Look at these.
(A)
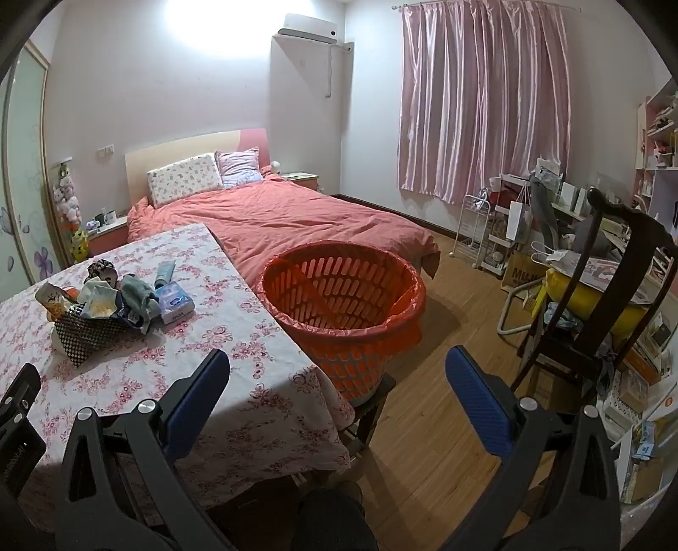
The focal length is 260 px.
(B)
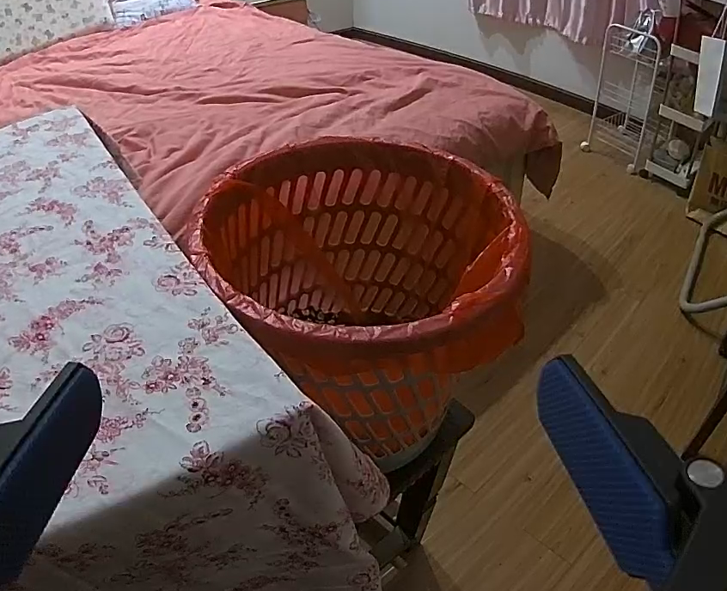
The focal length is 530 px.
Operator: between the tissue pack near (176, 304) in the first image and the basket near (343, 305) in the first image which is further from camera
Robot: basket
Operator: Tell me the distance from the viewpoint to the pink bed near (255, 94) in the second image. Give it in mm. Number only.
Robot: 1299
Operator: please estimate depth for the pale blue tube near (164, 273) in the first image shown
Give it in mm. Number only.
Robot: 375
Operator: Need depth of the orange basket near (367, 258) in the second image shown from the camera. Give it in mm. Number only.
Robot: 597
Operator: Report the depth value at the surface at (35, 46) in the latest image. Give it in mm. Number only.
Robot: 1700
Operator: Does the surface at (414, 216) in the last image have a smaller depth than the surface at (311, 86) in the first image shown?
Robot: Yes.
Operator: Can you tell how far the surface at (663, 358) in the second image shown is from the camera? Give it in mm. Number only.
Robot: 1230
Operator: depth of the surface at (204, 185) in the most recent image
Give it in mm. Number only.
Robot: 916
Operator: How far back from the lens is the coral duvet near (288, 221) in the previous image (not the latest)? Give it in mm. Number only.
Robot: 1396
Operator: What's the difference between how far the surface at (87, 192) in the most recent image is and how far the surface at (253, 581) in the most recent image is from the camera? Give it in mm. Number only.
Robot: 93
